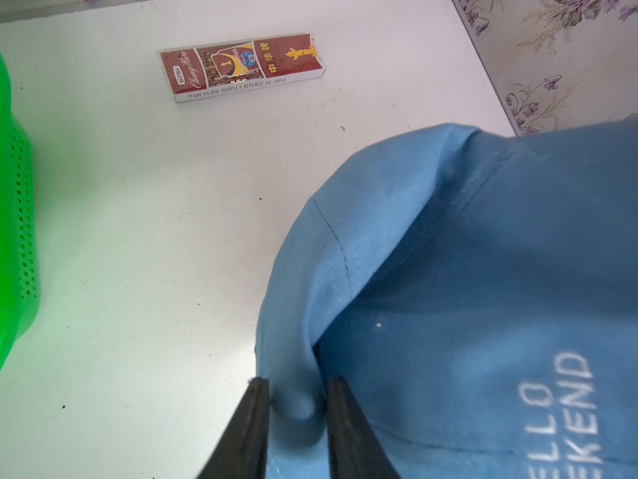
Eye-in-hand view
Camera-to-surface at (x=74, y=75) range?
Around 26.3 centimetres.
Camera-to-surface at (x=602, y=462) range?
Around 8.2 centimetres.
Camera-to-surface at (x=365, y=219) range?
Around 9.7 centimetres.
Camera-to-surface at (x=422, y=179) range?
Around 10.9 centimetres.
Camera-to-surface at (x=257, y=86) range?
Around 32.6 centimetres.
